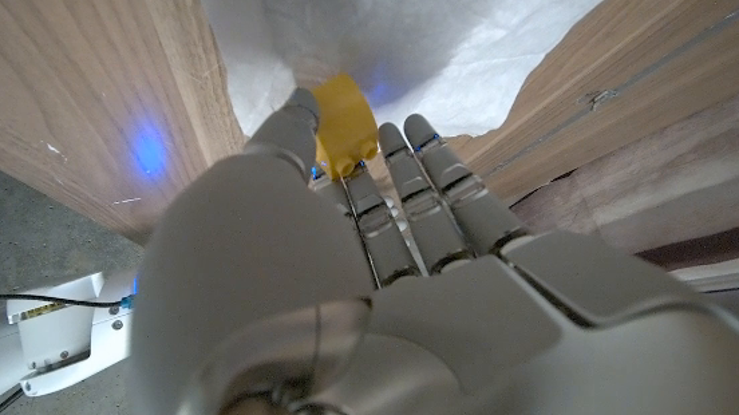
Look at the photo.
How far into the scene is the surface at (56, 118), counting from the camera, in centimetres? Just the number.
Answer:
13.7
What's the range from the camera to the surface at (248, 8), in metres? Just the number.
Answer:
0.114
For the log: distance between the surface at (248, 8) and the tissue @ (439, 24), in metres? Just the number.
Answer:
0.092
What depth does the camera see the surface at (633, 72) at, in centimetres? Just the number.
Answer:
26.7
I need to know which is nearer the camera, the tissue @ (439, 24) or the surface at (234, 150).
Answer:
tissue @ (439, 24)
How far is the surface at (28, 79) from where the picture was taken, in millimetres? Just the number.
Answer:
115
